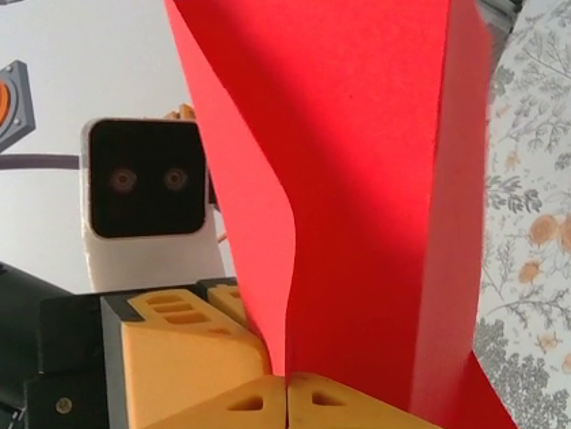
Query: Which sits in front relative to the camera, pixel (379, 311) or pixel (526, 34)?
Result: pixel (379, 311)
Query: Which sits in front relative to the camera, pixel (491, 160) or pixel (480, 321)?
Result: pixel (480, 321)
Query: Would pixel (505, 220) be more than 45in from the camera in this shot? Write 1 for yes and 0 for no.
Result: 0
